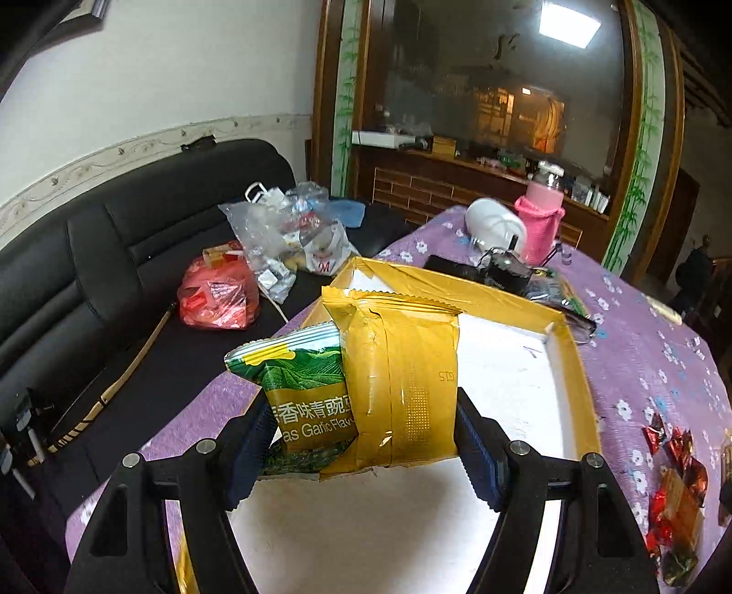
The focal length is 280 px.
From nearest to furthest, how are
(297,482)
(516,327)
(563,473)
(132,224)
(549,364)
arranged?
(563,473)
(297,482)
(549,364)
(516,327)
(132,224)

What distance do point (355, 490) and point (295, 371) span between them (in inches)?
4.10

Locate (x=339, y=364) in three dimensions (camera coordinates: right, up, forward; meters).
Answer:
(-0.008, -0.018, 0.100)

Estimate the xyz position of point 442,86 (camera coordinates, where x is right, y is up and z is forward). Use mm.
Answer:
(386, 1089, 960)

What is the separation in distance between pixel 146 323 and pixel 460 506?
90.6cm

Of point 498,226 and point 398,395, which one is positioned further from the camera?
point 498,226

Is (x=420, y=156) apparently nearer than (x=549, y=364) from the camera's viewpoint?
No

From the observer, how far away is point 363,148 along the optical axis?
116.5 cm

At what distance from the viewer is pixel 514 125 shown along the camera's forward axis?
3.004 feet

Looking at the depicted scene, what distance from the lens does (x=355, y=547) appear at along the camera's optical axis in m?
0.12

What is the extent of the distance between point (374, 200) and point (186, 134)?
3.149 feet

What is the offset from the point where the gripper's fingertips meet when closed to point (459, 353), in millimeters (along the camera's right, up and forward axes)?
(88, 0, 110)

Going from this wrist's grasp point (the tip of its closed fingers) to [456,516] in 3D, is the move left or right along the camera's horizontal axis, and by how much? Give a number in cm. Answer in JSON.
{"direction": "right", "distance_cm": 6.0}

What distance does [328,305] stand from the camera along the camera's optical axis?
0.11 metres

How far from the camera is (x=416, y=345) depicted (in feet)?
0.34

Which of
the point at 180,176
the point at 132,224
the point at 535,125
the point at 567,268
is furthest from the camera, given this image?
the point at 535,125

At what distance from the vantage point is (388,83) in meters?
1.07

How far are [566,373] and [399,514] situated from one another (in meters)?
0.20

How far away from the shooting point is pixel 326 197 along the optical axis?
3.402 feet

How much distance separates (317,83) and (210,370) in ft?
4.62

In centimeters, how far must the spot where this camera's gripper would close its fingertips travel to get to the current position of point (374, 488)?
7.6

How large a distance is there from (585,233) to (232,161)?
1.49 metres

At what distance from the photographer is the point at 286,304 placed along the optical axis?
82.2 centimetres

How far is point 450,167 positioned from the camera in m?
1.03

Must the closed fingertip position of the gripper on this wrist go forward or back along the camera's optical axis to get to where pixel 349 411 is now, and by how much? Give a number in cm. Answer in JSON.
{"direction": "back", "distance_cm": 3.7}

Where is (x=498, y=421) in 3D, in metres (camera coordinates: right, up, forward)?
(0.107, -0.083, 0.189)
